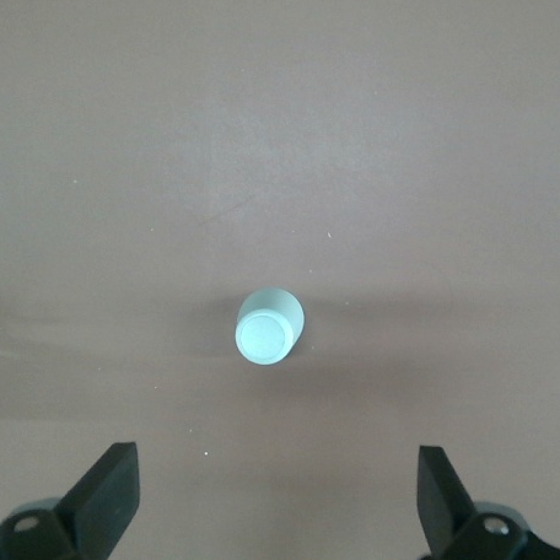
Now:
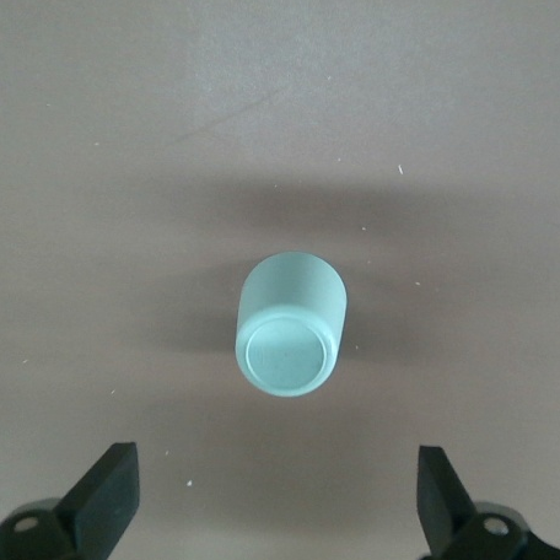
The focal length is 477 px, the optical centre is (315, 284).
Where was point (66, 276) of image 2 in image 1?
[129, 311]
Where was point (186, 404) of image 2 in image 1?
[203, 395]
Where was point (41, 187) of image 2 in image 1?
[117, 256]
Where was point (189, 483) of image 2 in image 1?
[206, 455]
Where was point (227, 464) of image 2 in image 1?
[232, 438]
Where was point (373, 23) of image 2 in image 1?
[307, 157]
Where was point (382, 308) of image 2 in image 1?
[327, 321]
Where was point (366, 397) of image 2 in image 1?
[322, 382]
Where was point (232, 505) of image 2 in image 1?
[236, 471]
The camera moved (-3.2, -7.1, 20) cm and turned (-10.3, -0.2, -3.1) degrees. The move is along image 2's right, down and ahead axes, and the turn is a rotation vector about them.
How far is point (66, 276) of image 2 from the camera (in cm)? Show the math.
Match in image 1: (129, 311)
Lens distortion: small
Corrected for the turn = (129, 311) rotated by (10.3, 0.2, 3.1) degrees = (131, 215)
Parallax in x = 131 - 66 = 65 px
Pixels from centre = 131 - 315 = -184 px
Depth = (focal length × move right - pixels from centre × move ahead) / parallax = (477 × (-3.2) - (-184) × 20) / 65 = (-1526.4 - (-3680)) / 65 = 2153.6 / 65 = 33.1 cm
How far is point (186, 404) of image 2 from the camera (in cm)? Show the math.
Match in image 1: (203, 395)
Lens distortion: small
Corrected for the turn = (203, 395) rotated by (10.3, 0.2, 3.1) degrees = (204, 301)
Parallax in y = 301 - 404 = -103 px
Pixels from centre = 301 - 284 = 17 px
Depth = (focal length × move down - pixels from centre × move ahead) / parallax = (477 × (-7.1) - 17 × 20) / (-103) = (-3386.7 - 340) / (-103) = -3726.7 / (-103) = 36.2 cm
